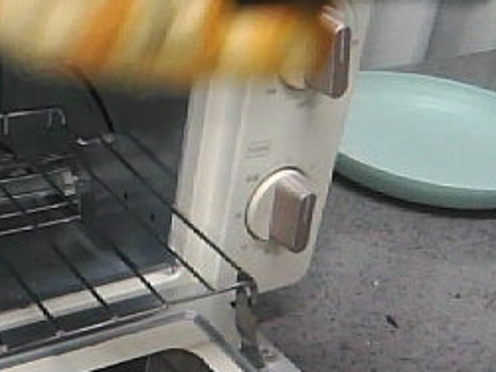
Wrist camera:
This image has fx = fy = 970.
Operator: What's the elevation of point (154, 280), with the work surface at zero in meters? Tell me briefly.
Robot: Relative to the work surface, the height of point (154, 280) is 0.047 meters.
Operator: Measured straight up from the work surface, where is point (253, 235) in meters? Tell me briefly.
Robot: Point (253, 235) is 0.066 meters above the work surface.
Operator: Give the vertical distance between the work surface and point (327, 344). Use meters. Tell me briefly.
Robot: Point (327, 344) is 0.000 meters above the work surface.
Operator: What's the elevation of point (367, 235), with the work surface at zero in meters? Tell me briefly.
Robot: Point (367, 235) is 0.000 meters above the work surface.
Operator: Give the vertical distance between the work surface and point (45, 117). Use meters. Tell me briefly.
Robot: Relative to the work surface, the height of point (45, 117) is 0.071 meters.
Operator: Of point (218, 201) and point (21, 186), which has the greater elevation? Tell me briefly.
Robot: Of point (218, 201) and point (21, 186), point (218, 201) is higher.
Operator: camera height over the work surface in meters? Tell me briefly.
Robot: The camera is 0.285 meters above the work surface.
